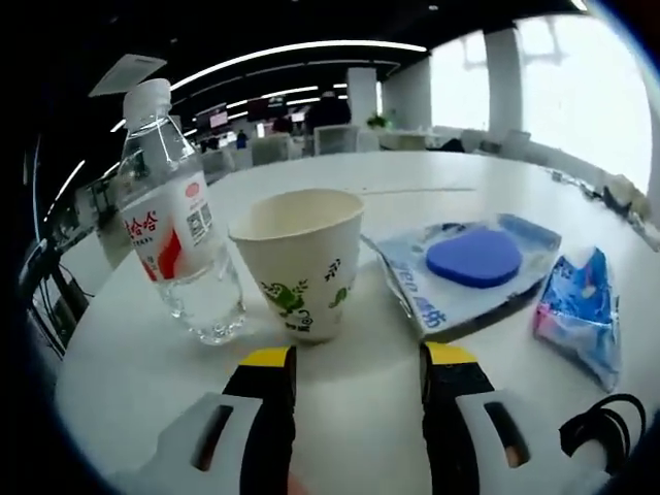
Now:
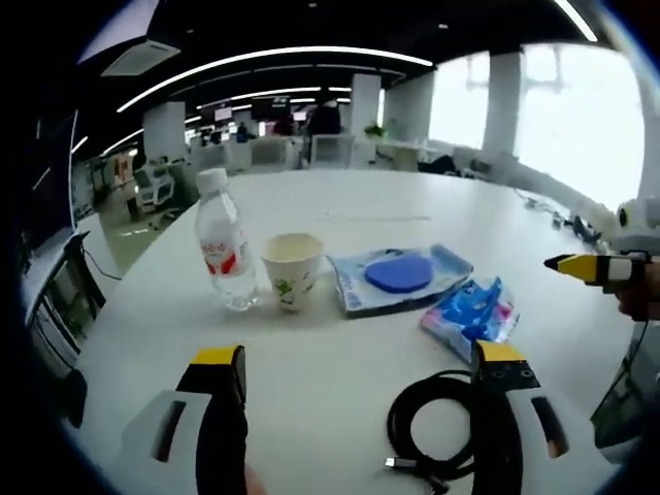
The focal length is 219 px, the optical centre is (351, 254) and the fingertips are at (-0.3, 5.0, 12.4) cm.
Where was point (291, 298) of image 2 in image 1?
[304, 321]
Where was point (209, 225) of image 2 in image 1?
[130, 181]
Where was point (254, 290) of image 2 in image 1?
[237, 304]
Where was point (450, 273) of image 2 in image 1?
[537, 250]
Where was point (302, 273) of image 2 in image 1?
[326, 265]
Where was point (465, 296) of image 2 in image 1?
[563, 280]
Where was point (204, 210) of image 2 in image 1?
[128, 157]
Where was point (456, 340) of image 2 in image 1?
[590, 349]
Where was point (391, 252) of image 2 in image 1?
[450, 227]
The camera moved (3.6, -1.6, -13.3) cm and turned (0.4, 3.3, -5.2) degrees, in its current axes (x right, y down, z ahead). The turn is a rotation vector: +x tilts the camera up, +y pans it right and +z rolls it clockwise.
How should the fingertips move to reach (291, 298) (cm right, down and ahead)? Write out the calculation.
In image 1: (304, 321)
Lens distortion: small
Corrected for the turn = (304, 321) rotated by (-0.4, -3.3, 5.2) degrees = (284, 318)
Disparity in y = 318 - 298 = 20 px
Pixels from centre = 318 - 254 = 64 px
Depth = (focal length · move down - pixels from centre · move ahead) / disparity = (219 · (-1.6) - 64 · (-13.3)) / 20 = (-350.4 - (-851.2)) / 20 = 500.8 / 20 = 25.0 cm
Right of the camera ≈ -7.1 cm
Down from the camera ≈ 5.2 cm
Offset = (right, down, depth) - fingertips = (-7.1, 5.2, 25.0) - (-0.3, 5.0, 12.4) = (-6.8, 0.2, 12.6) cm
If I closed now, would that point be between the fingertips? no
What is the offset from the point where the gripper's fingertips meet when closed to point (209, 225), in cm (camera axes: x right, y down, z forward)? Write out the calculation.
In image 1: (130, 181)
Lens distortion: too large to triangulate
Depth by eye ≈ 18.9 cm
Right of the camera ≈ -14.4 cm
Down from the camera ≈ -3.0 cm
Offset = (right, down, depth) - fingertips = (-14.4, -3.0, 18.9) - (-0.3, 5.0, 12.4) = (-14.1, -8.0, 6.5) cm
If I closed now, would that point be between the fingertips? no
